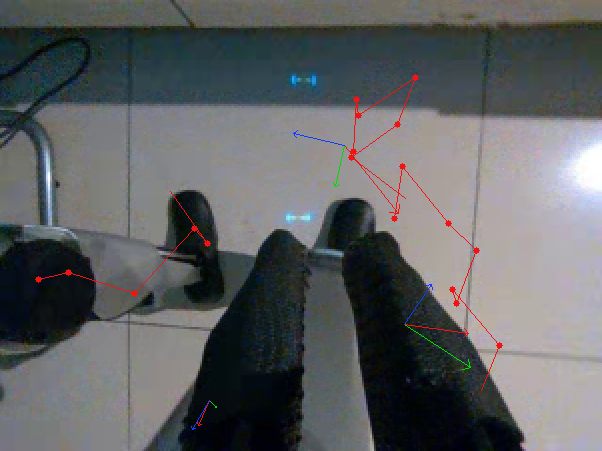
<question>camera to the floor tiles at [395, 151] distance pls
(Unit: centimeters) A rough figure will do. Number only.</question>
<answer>57</answer>
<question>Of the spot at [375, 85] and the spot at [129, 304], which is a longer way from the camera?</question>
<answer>spot at [375, 85]</answer>
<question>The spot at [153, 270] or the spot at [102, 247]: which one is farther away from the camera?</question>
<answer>spot at [153, 270]</answer>
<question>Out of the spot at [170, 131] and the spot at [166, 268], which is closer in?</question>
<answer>spot at [166, 268]</answer>
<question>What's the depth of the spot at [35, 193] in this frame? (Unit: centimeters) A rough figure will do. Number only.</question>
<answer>62</answer>
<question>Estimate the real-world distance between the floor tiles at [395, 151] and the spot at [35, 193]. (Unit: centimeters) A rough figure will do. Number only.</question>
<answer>58</answer>
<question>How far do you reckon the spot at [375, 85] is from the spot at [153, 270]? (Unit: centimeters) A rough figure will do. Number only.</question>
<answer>41</answer>
